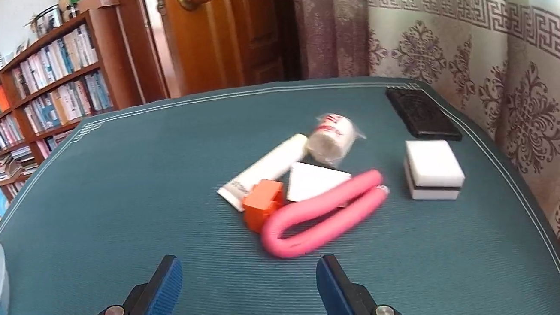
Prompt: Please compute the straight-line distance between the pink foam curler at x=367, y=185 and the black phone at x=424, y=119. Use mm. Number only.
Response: 193

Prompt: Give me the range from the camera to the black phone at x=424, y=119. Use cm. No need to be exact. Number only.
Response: 29

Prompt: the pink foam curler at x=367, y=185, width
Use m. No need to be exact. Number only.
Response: 0.03

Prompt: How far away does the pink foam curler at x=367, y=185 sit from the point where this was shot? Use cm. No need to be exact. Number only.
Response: 20

